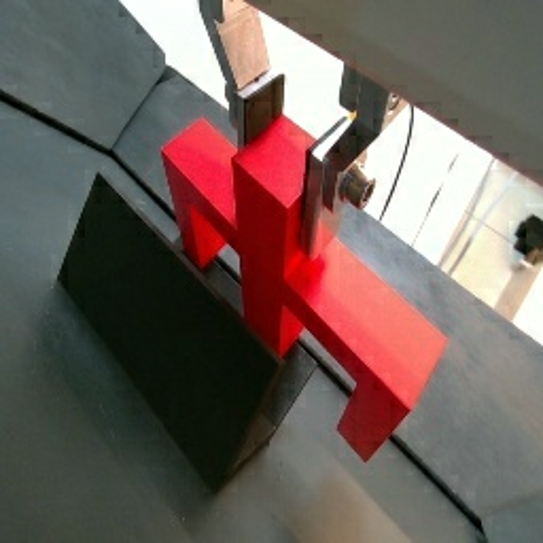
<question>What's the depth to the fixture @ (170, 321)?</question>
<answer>around 14.4 centimetres</answer>
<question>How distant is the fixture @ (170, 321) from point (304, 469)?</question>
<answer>around 10.2 centimetres</answer>
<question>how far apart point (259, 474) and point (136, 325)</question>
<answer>around 7.8 centimetres</answer>
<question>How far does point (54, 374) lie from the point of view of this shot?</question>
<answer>around 12.6 centimetres</answer>
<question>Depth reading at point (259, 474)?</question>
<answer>around 15.9 centimetres</answer>
